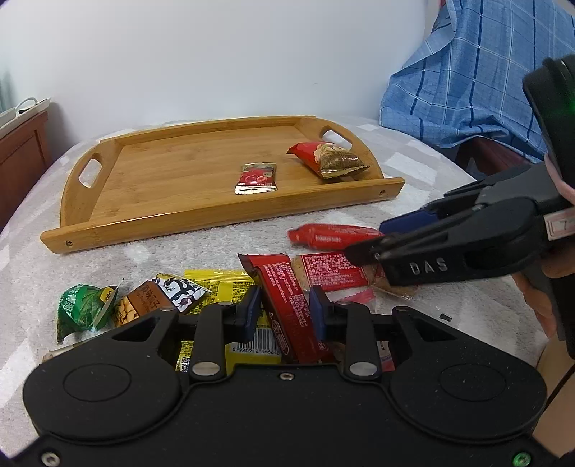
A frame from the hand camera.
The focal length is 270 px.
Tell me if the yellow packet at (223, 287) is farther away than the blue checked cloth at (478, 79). no
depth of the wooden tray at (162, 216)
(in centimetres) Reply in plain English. The wooden tray at (162, 216) sits 20 cm from the camera.
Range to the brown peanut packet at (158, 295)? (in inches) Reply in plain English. The brown peanut packet at (158, 295) is at a depth of 6 in.
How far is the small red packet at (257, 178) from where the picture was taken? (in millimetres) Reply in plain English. The small red packet at (257, 178) is at a depth of 264 mm.
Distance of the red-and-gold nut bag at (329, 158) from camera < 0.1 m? no
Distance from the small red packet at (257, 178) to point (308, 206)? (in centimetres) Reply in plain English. Taking depth into account, point (308, 206) and the small red packet at (257, 178) are 6 cm apart.
